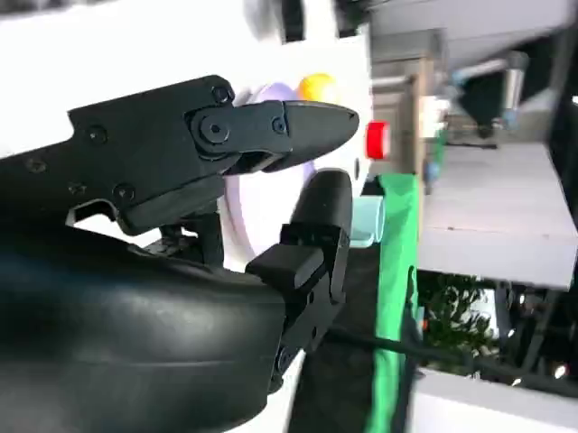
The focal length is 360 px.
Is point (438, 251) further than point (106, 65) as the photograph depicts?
Yes

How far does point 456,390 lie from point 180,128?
2600 millimetres

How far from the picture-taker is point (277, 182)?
42.1 cm

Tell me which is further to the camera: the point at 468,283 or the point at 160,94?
the point at 468,283

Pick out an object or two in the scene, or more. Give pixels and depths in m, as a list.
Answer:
- orange roll (315,87): 0.458 m
- plate (258,195): 0.379 m

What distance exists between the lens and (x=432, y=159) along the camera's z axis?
7.426ft

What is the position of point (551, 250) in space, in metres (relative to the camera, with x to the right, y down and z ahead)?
(1.747, 0.206, 2.336)

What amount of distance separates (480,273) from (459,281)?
66.62 inches

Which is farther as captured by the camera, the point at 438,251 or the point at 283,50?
the point at 438,251

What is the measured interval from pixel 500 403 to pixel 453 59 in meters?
2.28

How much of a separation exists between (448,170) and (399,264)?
7.351ft

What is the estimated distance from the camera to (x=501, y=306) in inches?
190.63

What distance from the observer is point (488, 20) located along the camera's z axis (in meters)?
2.31

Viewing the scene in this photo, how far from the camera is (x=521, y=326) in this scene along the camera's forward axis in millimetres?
5215

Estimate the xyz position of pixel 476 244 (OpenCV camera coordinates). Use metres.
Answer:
(1.339, 0.183, 2.521)

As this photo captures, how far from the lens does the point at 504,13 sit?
225.6 cm

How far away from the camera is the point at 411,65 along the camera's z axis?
5.963 ft

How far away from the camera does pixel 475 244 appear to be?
2.52 m
